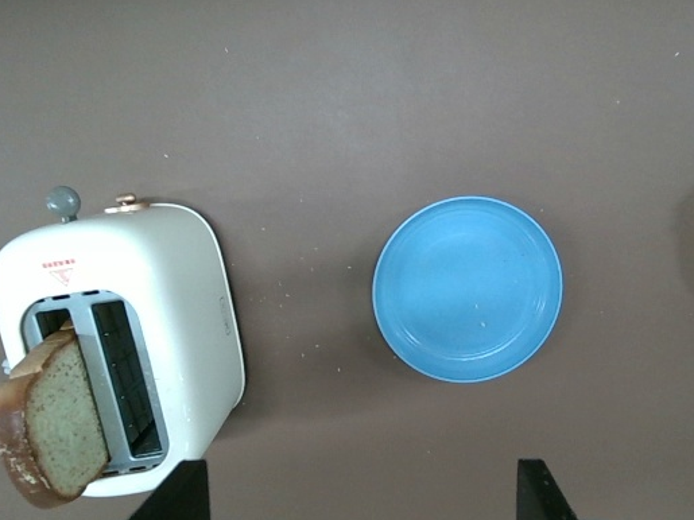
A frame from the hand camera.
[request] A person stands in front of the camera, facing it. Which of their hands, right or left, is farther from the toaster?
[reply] Left.
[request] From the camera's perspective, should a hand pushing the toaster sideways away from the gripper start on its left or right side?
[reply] Right.
